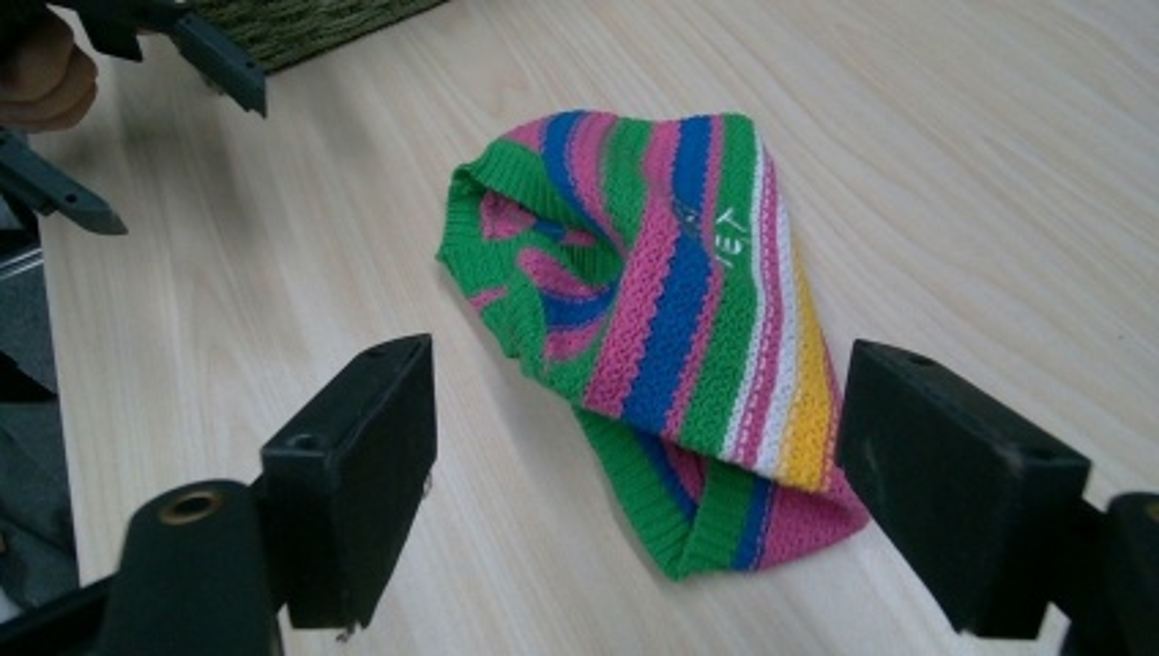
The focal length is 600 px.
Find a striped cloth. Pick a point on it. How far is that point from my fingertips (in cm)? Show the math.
Where the fingertips would meet: pixel (625, 362), depth ≈ 11.2 cm
Striped cloth: pixel (638, 307), depth ≈ 18.9 cm
Forward = object depth − fingertip depth = 18.9 − 11.2 = 7.7 cm
Right of the fingertips ≈ 1.0 cm
Down from the fingertips ≈ -1.3 cm
Straight-line distance = √(forward² + right² + down²) = √(7.7² + 1.0² + (-1.3)²) = 7.9 cm
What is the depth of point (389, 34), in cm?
35.1
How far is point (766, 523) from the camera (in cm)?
20.0
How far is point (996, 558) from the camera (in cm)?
6.8
